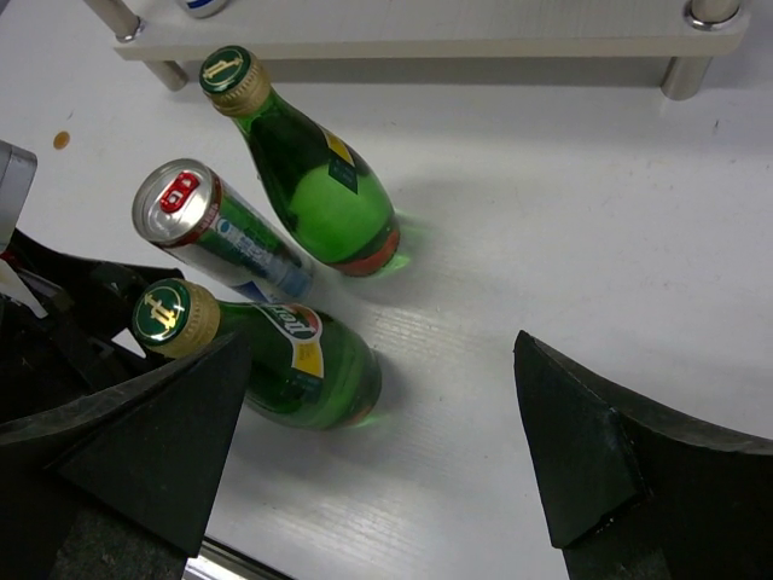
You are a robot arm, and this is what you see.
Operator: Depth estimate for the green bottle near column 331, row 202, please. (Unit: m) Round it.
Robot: Looks like 0.26 m.
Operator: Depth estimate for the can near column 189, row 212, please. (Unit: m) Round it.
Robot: Looks like 0.25 m.
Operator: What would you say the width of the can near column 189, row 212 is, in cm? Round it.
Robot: 5 cm or so.
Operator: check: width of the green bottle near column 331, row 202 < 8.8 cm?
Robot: yes
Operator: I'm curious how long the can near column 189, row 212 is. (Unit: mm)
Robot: Around 135 mm long.
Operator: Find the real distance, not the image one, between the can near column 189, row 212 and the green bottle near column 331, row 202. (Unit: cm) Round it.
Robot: Roughly 8 cm in a straight line.
